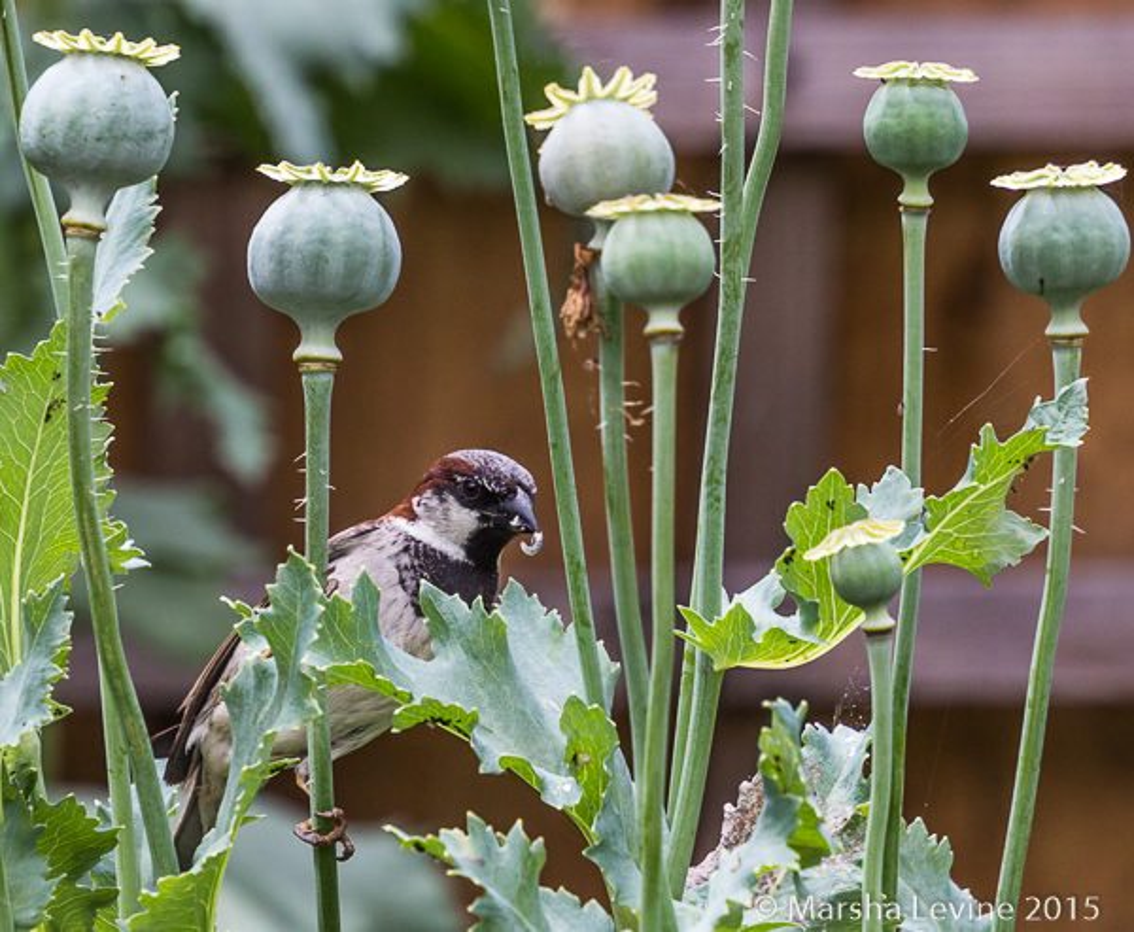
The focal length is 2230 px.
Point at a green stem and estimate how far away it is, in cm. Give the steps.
Position in the image: (911, 473)
Endpoints: (889, 898), (923, 207)
Size in pixels = √((923 - 889)² + (898 - 207)²) = 692 px
Real size ≈ 20.7 cm
Depth = focal length · real size / size in pixels = 2230 · 20.7 / 692 = 66.7 cm
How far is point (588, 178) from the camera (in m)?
0.59
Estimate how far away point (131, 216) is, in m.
0.71
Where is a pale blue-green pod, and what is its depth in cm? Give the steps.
Position in the image: (326, 252)
Endpoints: (303, 360), (341, 169)
Size in pixels = √((341 - 303)² + (360 - 169)²) = 195 px
Real size ≈ 5.4 cm
Depth = focal length · real size / size in pixels = 2230 · 5.4 / 195 = 61.8 cm
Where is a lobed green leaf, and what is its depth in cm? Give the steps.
Position in the image: (484, 685)
Endpoints: (329, 605), (609, 753)
Size in pixels = √((609 - 329)² + (753 - 605)²) = 317 px
Real size ≈ 9.5 cm
Depth = focal length · real size / size in pixels = 2230 · 9.5 / 317 = 66.8 cm
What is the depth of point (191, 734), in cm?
95.2
